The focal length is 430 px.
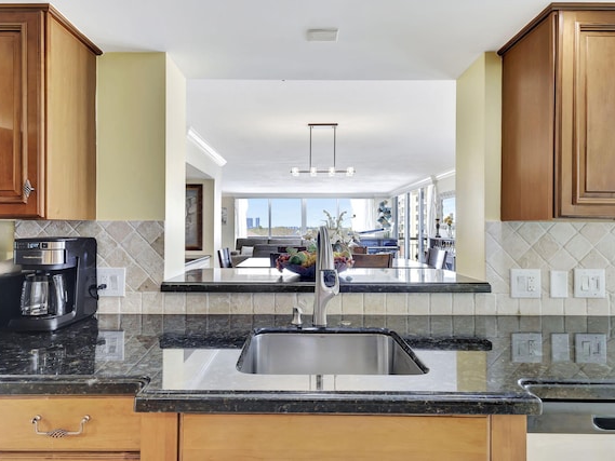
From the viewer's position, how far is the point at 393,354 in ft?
4.94

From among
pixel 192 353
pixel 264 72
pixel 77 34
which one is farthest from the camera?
pixel 264 72

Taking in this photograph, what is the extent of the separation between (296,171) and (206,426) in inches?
176

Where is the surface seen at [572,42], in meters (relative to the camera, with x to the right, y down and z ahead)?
(0.90, -0.64, 1.47)

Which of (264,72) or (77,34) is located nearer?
(77,34)

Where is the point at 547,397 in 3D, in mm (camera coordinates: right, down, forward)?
(579, 405, 1048)

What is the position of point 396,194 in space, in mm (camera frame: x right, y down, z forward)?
(2493, -1006, 12119)

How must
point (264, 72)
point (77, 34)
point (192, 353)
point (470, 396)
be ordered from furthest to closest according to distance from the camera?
point (264, 72) → point (77, 34) → point (192, 353) → point (470, 396)

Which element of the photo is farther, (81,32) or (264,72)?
(264,72)

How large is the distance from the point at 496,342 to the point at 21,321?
5.28 ft

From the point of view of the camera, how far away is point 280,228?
1347 cm

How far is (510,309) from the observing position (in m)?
1.80

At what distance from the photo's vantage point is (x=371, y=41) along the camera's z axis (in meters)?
1.69

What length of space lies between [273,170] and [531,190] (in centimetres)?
647

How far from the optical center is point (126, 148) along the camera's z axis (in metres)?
1.78

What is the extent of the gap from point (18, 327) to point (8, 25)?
1.03m

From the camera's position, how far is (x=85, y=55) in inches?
67.0

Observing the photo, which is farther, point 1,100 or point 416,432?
point 1,100

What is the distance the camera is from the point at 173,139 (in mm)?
1892

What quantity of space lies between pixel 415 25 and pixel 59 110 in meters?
1.33

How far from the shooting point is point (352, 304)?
179cm

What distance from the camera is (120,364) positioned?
1134mm

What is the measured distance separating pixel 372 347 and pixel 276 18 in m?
1.23
